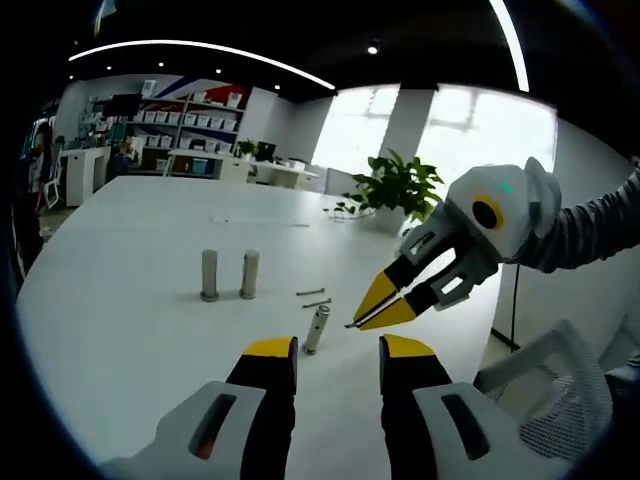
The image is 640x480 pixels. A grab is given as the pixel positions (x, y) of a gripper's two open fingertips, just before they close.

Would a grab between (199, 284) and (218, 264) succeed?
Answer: Yes

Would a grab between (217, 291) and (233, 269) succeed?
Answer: No

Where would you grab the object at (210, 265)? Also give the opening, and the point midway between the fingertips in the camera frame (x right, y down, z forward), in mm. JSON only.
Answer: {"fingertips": [[200, 262], [221, 288]], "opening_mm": 63, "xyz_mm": [-152, 36, 228]}

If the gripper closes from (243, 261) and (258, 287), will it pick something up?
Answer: Yes

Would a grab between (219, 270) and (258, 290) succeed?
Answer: No

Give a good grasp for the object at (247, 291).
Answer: [[234, 271], [264, 276]]

